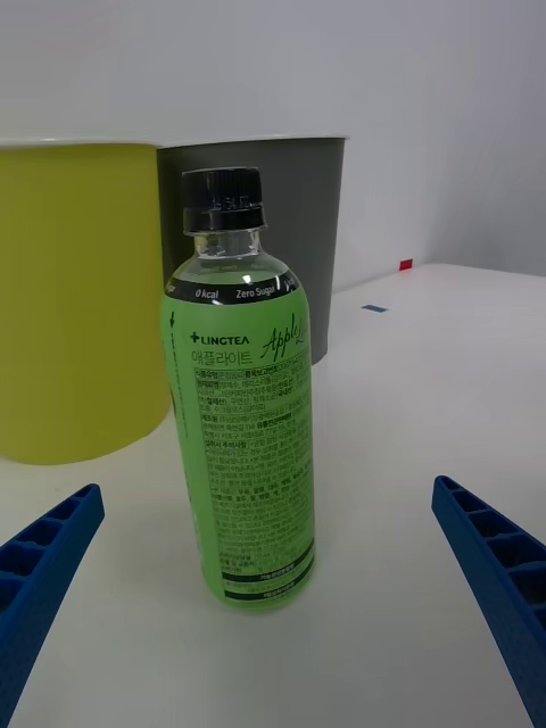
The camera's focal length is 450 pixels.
Am I right that the bottle is wider than 4 cm?
A) No B) Yes
B

How far from the camera would you say the bottle is?
A) 16.3 cm B) 27.6 cm C) 46.9 cm D) 79.6 cm
A

